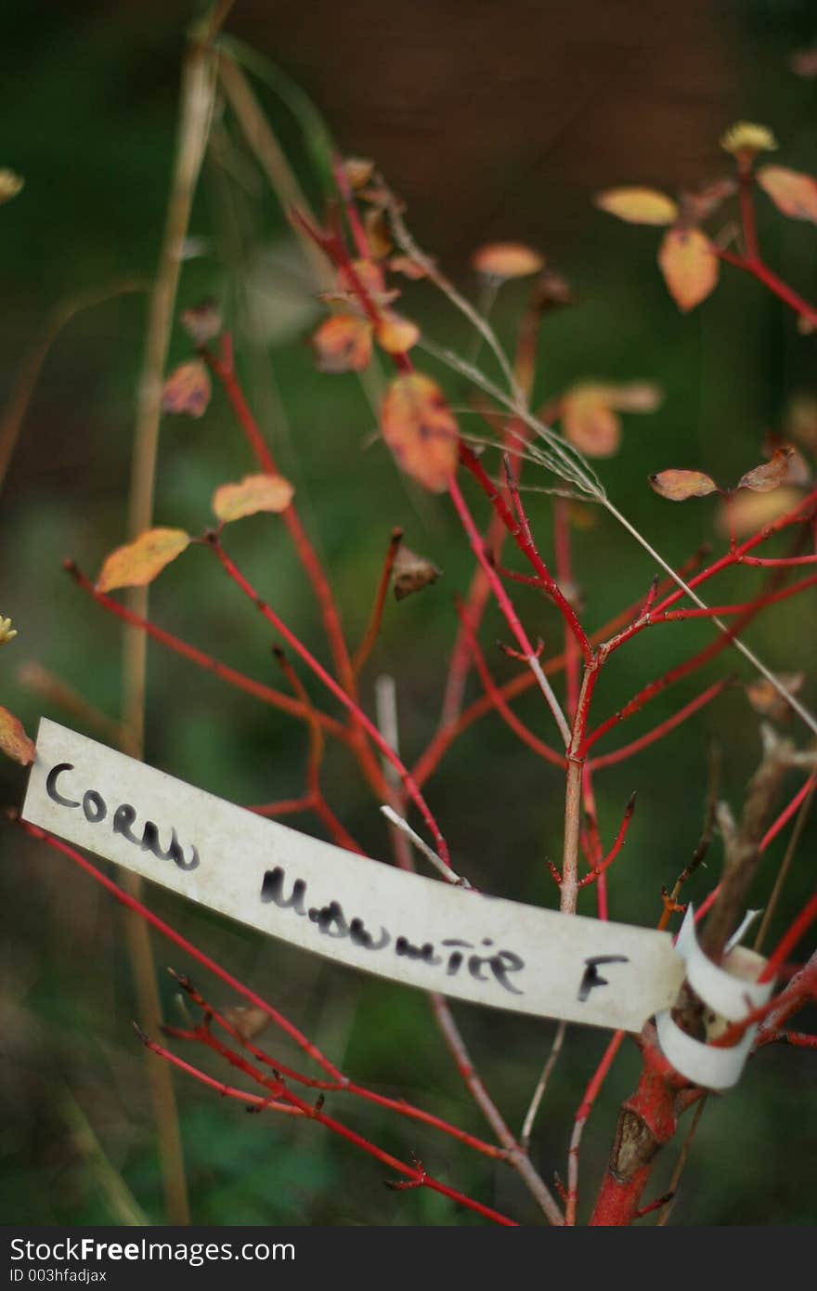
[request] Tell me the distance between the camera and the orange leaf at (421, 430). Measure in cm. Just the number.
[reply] 39.7
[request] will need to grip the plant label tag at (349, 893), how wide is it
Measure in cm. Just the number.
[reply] 2.1
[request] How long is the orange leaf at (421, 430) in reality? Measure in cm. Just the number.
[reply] 2.9
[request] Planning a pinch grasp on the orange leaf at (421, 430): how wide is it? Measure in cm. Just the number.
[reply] 1.7
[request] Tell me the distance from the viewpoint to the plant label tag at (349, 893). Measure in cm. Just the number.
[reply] 34.7
